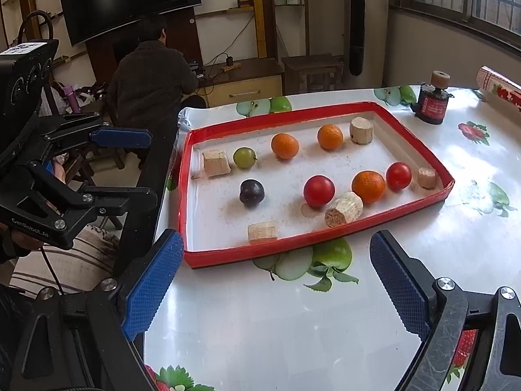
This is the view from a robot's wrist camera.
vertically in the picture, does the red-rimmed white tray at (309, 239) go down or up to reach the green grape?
up
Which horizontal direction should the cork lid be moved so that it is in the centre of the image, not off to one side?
left
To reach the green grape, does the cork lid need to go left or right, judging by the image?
left
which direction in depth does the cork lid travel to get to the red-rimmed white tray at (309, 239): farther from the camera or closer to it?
closer
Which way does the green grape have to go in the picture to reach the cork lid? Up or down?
up
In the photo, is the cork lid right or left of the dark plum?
right
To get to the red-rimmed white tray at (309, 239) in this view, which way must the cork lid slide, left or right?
left
